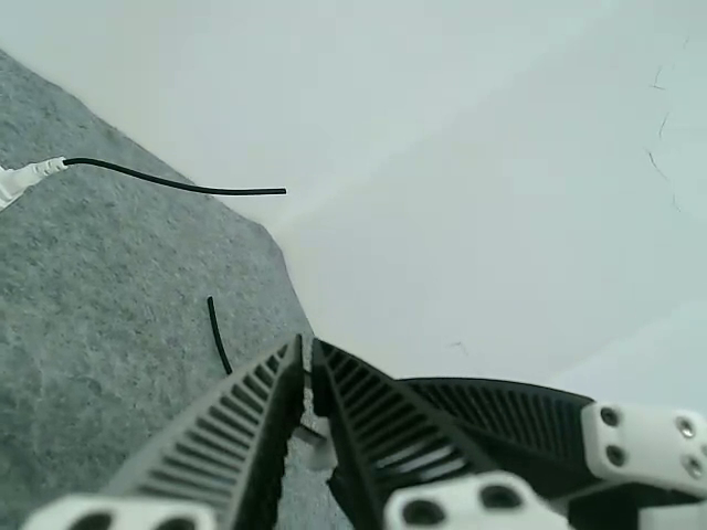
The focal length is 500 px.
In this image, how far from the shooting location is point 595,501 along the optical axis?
5.32 inches

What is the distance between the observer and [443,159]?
68.1 centimetres

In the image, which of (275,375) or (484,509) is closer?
(484,509)

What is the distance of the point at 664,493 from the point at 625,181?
0.569 metres

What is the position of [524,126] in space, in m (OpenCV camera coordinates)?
(0.230, -0.175, 0.642)

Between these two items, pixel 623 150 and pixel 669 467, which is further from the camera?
pixel 623 150

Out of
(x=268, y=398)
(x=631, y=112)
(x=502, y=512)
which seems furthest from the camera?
(x=631, y=112)

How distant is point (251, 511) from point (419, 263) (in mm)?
631

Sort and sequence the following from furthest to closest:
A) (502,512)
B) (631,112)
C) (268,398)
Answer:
(631,112), (268,398), (502,512)

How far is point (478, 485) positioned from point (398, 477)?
0.045 feet

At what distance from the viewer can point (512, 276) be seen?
2.145 feet

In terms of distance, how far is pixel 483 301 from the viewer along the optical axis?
2.180 ft

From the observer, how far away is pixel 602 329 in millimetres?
613

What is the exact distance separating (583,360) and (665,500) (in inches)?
21.19

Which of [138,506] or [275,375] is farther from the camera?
[275,375]

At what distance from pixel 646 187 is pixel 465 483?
0.641 meters

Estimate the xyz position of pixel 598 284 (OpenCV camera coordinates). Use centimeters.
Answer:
(31.2, 2.6, 61.8)

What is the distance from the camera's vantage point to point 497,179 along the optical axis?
658 mm

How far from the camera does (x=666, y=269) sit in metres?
0.591

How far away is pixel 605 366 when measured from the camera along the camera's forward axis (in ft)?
1.995

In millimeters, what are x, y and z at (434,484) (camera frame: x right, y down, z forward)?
(14, 34, 77)

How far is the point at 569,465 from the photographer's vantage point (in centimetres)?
13.4

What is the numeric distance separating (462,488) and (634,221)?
63.6cm
